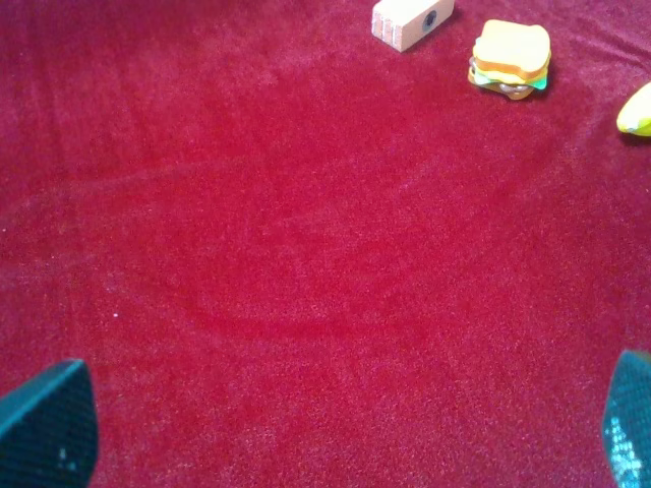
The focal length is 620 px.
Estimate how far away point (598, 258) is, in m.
0.407
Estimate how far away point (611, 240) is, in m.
0.414
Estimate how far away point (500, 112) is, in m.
0.473
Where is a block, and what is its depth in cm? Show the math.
Pixel: (411, 21)
Edge pixels: (371, 25), (438, 25)
Span in the image = 438 − 371 = 67 px
True span ≈ 5.7 cm
Depth = focal length × true span ÷ span in the image = 620 × 5.7 ÷ 67 = 52.7 cm
